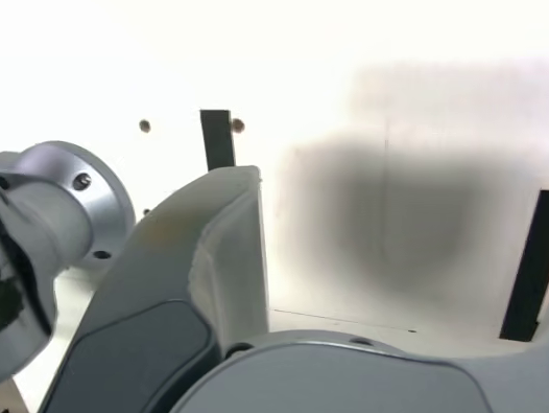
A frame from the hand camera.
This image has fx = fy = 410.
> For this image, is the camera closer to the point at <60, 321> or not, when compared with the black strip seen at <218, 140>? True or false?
False.
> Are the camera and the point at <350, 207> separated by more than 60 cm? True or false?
False.
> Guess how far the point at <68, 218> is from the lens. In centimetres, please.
Maybe 26.8 cm.
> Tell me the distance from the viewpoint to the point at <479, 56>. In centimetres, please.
Maybe 20.1 cm.
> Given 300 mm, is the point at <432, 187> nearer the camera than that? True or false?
True.
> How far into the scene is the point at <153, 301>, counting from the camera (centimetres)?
7.3 cm, roughly.
